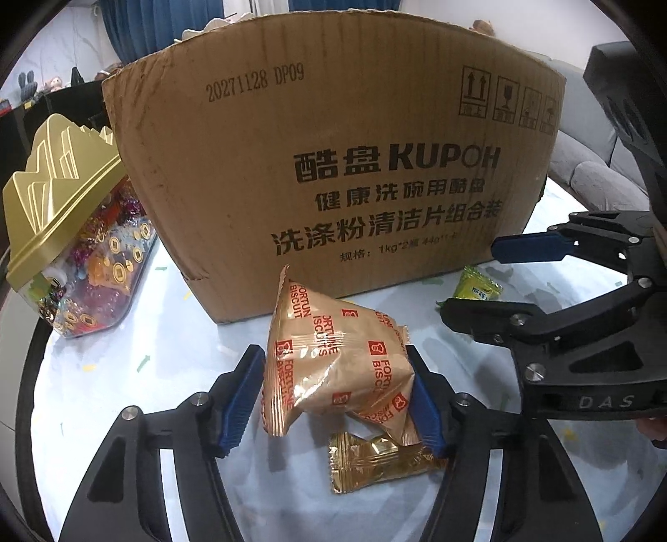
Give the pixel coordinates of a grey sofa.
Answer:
[584, 158]

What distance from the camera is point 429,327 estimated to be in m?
0.142

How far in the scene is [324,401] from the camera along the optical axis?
7.7 cm

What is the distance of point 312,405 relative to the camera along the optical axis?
77mm

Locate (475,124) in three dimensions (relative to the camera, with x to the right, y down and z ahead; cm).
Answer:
(6.5, -7.1, 8.6)

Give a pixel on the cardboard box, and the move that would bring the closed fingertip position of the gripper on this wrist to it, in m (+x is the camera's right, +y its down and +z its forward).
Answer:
(334,166), offset (0.002, -0.080, -0.037)

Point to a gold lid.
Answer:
(63, 233)

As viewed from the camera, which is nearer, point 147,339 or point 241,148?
point 241,148

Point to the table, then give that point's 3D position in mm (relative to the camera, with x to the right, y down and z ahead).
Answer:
(125, 396), at (-138, 76, 118)

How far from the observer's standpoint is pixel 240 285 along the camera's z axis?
0.129 metres

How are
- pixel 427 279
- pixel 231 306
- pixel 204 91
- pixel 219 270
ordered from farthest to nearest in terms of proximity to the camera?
1. pixel 427 279
2. pixel 231 306
3. pixel 219 270
4. pixel 204 91

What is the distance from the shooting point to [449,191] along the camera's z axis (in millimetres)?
112

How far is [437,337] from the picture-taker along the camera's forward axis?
0.450 feet

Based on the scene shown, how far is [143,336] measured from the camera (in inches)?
5.94

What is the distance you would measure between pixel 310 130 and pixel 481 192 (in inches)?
3.83

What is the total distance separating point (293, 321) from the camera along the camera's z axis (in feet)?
0.305

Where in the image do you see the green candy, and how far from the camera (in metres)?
(477, 285), 0.143 metres

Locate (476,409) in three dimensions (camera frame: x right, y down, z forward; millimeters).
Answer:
(46, 40, 64)

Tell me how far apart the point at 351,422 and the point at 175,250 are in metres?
0.117

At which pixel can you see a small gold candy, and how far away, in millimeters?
(375, 461), 92 millimeters

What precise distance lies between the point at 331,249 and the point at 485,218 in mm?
98

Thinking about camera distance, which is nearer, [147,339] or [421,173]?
[421,173]

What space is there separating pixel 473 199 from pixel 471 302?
58 millimetres
